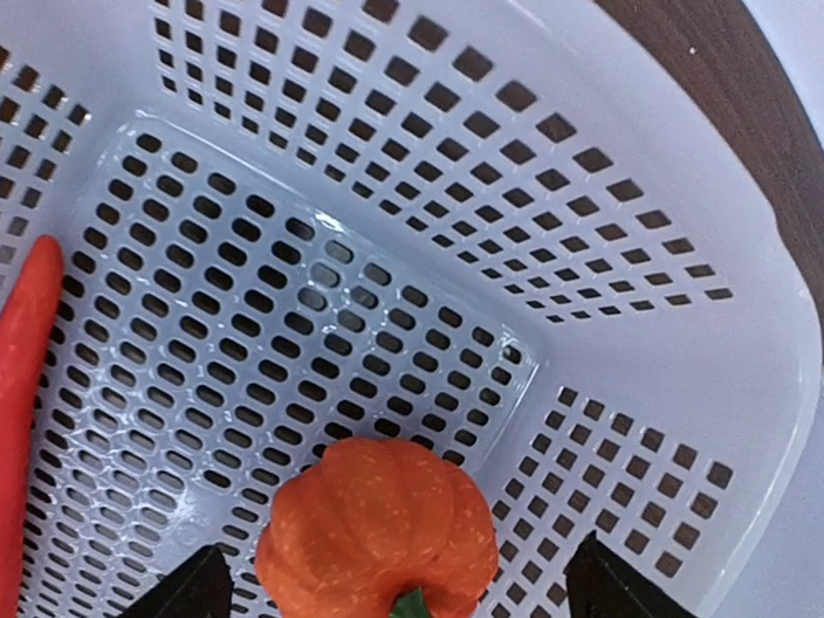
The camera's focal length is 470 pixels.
Is the pumpkin near (377,540) less than 4 cm from the gripper's fingertips? Return JSON. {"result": true}
In the image seen by the wrist camera, must the arm shift upward or downward to aim at the basket near (450,226)? Return JSON. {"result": "up"}
how far left-right is the basket near (450,226) relative to the hand
I need it in centimetres. Return JSON. Positive means left. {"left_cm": -1.6}
what's the forward distance to the basket near (450,226) from the fingertips along the tool axis
I need it in centimetres. Return JSON. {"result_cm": 7.9}
